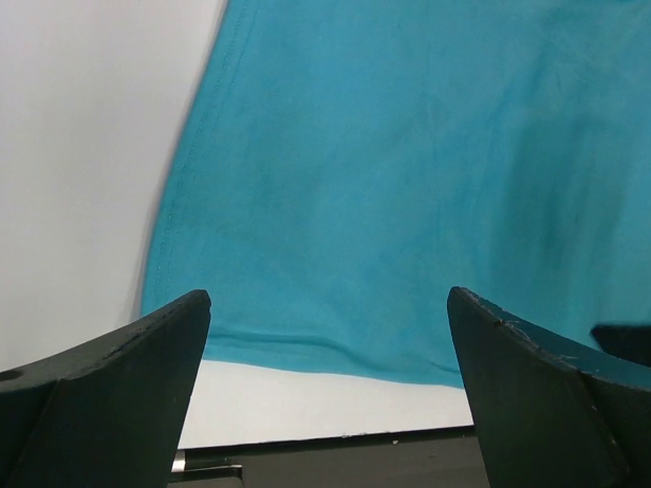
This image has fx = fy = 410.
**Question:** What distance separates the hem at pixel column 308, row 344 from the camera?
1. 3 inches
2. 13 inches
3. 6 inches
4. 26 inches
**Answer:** 2.

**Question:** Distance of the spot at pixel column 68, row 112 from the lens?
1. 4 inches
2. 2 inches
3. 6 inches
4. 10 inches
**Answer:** 4.

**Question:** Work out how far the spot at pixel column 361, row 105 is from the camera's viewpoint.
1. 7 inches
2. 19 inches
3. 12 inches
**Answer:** 3.

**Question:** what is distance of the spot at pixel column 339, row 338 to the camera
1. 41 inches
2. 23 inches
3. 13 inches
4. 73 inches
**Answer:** 3.

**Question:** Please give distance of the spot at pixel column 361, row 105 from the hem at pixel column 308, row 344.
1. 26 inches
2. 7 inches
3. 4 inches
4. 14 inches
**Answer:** 2.

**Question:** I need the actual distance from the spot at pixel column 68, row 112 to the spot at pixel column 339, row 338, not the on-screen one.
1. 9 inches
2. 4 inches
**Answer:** 1.

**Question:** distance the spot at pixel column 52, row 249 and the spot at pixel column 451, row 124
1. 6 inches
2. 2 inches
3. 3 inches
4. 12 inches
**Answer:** 4.

